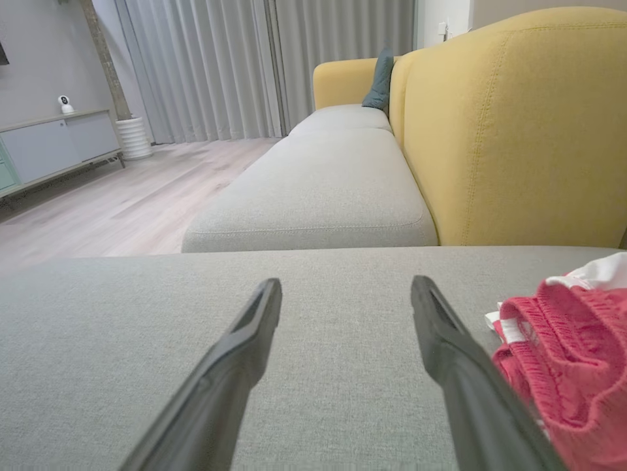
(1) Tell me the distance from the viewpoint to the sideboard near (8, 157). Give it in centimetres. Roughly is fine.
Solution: 208 centimetres
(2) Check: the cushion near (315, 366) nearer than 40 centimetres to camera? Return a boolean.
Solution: true
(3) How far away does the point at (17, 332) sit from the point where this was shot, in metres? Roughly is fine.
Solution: 0.39 metres
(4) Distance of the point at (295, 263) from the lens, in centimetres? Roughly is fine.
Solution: 46 centimetres
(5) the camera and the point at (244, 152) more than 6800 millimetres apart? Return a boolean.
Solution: false
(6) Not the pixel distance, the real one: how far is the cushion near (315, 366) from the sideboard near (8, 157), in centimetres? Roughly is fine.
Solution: 266 centimetres
